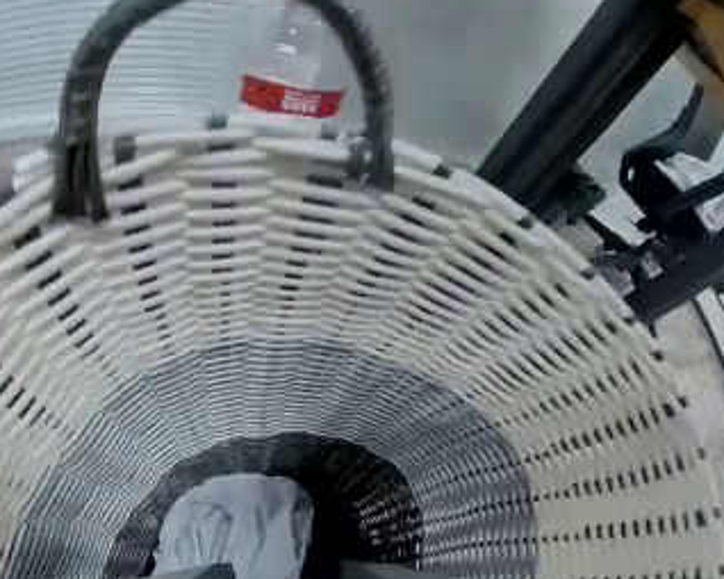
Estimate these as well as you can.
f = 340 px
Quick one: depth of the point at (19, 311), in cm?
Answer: 8.5 centimeters
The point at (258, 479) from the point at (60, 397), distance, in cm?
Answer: 28.5 centimeters
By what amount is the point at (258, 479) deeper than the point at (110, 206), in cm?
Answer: 23.9 centimeters
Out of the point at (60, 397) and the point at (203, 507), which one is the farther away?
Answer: the point at (203, 507)
